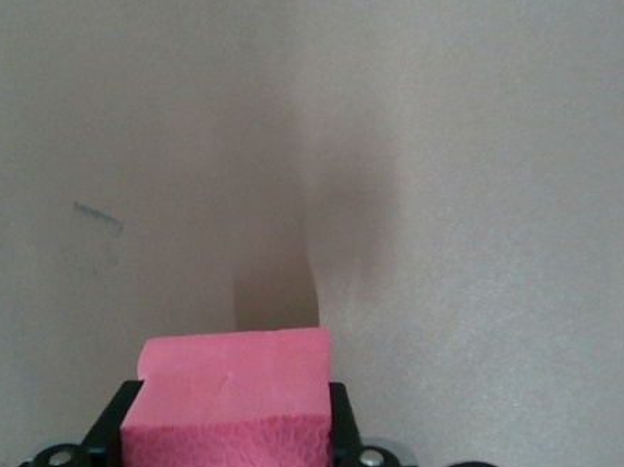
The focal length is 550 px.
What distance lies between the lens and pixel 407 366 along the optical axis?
0.653 feet

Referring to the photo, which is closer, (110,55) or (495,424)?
(110,55)

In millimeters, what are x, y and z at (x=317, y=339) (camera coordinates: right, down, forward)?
(1, 33, 173)

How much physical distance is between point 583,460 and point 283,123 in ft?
0.524

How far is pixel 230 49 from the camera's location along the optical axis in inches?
7.02

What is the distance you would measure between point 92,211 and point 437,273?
12.5 cm

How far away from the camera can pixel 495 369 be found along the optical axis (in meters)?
0.197

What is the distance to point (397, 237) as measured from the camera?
18.9 centimetres

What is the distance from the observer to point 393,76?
6.98 inches

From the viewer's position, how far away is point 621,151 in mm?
178

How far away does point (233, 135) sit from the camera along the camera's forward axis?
18.5cm

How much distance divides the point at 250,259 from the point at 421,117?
0.076 metres

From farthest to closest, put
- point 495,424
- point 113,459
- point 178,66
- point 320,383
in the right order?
1. point 495,424
2. point 178,66
3. point 320,383
4. point 113,459

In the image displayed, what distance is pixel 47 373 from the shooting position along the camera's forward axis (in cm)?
21.0

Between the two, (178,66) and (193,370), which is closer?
(193,370)

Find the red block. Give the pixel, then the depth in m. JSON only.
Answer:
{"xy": [234, 367], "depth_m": 0.154}

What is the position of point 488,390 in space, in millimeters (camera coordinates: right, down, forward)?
(62, 55, 199)
